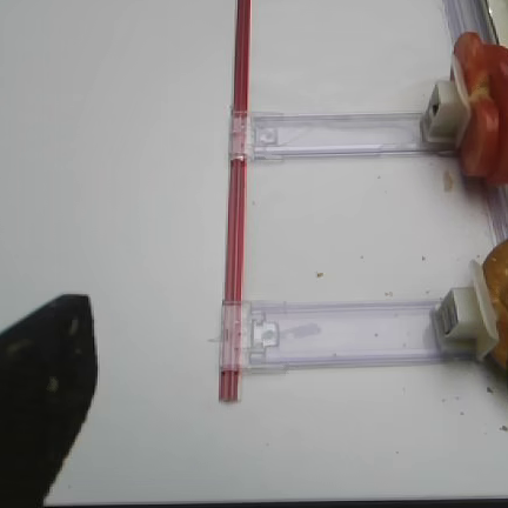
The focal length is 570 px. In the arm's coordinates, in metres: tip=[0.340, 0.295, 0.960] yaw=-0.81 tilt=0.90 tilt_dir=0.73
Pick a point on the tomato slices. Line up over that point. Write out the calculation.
Tomato slices: pixel (495, 108)
Going straight down, the gripper lands at: (288, 451)
Offset right in the image ≈ 0.119 m
Offset up in the image ≈ 0.174 m
Image right, in the arm's axes = (cos(yaw), sin(yaw)) = (cos(-0.81), sin(-0.81)) = (0.689, -0.724)
Image up, in the arm's axes = (-sin(yaw), cos(yaw)) = (0.724, 0.689)
Move = offset right × image right + offset up × image up = 0.119 × (0.689, -0.724) + 0.174 × (0.724, 0.689) = (0.208, 0.034) m
New position = tip + move = (0.340, 0.295) + (0.208, 0.034) = (0.548, 0.329) m
Distance to move = √(0.208² + 0.034²) = 0.211 m
Already lined up (within 0.02 m)? 0.211 ≥ 0.02, so no
